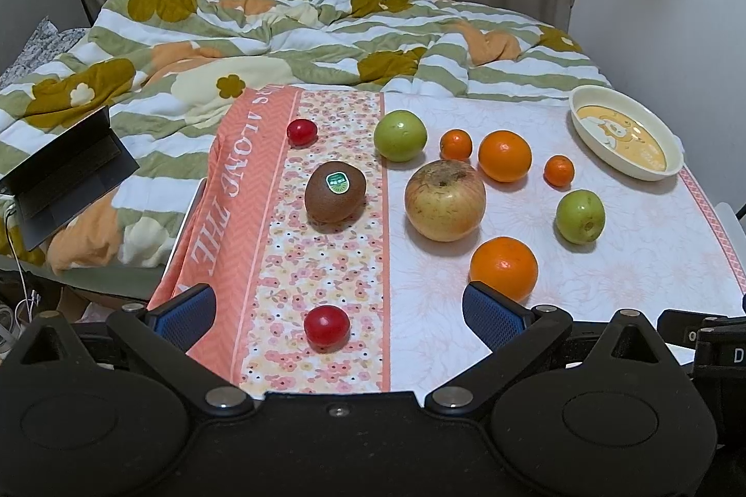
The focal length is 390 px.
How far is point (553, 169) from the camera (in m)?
0.38
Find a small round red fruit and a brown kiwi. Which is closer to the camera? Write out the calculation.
Small round red fruit: at (327, 325), depth: about 26.7 cm
Brown kiwi: at (335, 190), depth: about 33.6 cm
Comparison: 26.7 < 33.6
Closer to the camera: small round red fruit
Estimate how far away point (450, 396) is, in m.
0.06
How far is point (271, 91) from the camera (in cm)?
51.1
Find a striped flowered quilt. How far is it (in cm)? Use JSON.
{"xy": [169, 57], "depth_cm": 90.1}
